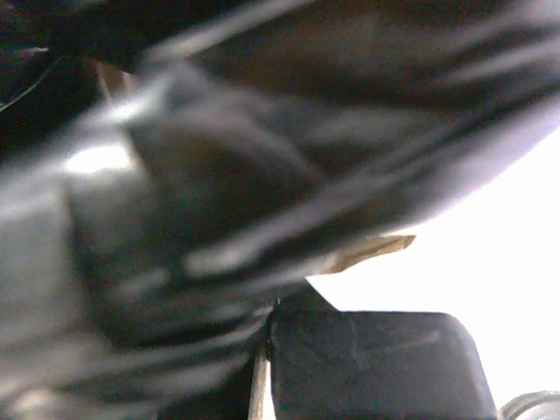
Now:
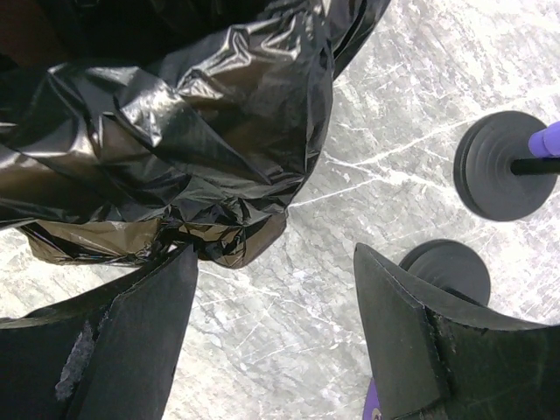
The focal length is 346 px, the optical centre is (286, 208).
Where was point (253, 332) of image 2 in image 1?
out of view
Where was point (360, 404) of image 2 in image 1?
out of view
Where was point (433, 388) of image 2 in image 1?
on the gripper
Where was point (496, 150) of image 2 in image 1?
out of view
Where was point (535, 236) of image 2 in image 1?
out of view
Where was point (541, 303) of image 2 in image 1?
out of view
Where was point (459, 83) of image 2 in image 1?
out of view
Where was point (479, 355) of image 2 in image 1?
on the gripper
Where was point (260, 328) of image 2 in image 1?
out of view
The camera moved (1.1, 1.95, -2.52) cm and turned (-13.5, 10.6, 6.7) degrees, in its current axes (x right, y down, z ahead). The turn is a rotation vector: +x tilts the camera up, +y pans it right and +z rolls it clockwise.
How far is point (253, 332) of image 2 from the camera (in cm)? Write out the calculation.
Same point in image 1: out of view, so can't triangulate
Depth ≈ 34.3 cm
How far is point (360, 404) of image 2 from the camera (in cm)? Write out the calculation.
Same point in image 1: out of view, so can't triangulate
Depth ≈ 37.2 cm
